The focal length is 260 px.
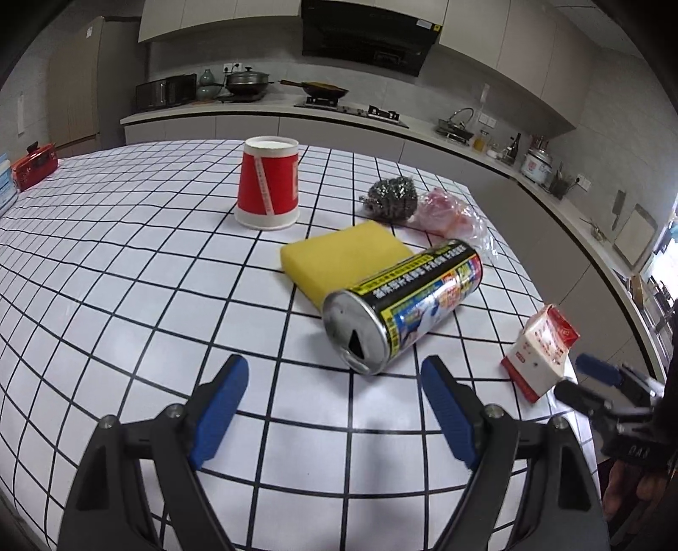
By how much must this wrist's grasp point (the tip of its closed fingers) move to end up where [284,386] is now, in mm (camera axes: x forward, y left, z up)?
(10, 27, -21)

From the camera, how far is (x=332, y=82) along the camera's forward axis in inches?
59.18

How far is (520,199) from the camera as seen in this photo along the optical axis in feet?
4.330

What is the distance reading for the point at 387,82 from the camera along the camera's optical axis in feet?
4.805

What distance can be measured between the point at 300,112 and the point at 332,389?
5.270 ft

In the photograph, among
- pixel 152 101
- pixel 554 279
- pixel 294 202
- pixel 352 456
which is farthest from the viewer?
pixel 152 101

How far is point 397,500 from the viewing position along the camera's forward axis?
10.1 cm

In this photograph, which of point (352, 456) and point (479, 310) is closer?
point (352, 456)

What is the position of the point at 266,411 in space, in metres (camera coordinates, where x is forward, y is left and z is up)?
(0.128, 0.035, -0.067)

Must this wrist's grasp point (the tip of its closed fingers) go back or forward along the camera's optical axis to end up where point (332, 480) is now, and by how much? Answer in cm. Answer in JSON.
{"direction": "back", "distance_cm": 2.4}

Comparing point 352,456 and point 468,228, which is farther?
point 468,228

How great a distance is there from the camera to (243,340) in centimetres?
15.6

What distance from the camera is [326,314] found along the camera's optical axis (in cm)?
15.3

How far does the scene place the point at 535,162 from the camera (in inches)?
51.57

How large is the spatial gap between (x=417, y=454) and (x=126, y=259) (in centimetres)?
27.7

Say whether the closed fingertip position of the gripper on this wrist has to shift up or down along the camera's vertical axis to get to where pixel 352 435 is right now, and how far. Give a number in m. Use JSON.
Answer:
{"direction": "down", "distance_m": 0.045}

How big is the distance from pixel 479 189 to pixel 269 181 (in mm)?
1792

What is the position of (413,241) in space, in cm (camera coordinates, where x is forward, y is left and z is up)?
(27.2, -9.0, 5.3)

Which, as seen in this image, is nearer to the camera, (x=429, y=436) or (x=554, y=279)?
(x=429, y=436)

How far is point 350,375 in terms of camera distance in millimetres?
153

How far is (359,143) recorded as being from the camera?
1.398 m

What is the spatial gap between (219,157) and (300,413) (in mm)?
426

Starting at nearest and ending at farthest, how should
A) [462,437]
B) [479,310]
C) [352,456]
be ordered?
[462,437] < [352,456] < [479,310]

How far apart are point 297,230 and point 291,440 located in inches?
7.45

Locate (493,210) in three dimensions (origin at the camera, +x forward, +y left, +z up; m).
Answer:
(1.597, -1.211, 0.591)

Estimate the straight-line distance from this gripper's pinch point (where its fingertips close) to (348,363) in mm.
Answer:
29

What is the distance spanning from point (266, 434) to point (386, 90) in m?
2.173
